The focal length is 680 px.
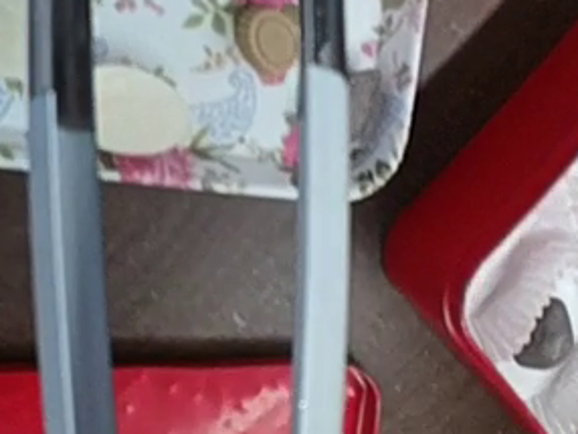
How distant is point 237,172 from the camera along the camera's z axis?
22.7 centimetres

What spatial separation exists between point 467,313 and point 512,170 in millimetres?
72

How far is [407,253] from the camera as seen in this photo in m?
0.243

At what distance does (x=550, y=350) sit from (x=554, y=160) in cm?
9.7

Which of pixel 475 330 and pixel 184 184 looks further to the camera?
pixel 475 330

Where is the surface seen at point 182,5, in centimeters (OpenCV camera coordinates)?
(-3.5, -7.1, 21.7)

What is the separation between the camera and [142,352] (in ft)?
0.812

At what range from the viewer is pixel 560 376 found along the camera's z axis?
0.298 metres

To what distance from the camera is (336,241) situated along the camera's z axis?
0.063 metres

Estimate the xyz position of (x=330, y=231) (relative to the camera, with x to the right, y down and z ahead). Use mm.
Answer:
(4, 1, 63)

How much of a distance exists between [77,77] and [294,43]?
16.0cm

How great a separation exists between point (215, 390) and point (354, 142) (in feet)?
0.354

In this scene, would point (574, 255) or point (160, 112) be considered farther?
point (574, 255)

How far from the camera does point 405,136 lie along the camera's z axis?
0.234m

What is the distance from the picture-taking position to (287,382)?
10.40 inches

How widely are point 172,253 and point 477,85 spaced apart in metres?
0.133

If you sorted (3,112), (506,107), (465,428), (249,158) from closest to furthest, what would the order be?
(3,112) < (249,158) < (506,107) < (465,428)

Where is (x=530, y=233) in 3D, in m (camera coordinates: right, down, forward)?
(0.100, 0.008, 0.272)

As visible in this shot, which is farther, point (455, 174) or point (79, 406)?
point (455, 174)

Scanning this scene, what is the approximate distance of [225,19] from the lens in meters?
0.222

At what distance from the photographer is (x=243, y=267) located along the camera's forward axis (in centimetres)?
24.9

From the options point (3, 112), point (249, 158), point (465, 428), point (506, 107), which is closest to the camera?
point (3, 112)

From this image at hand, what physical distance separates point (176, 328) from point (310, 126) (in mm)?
197
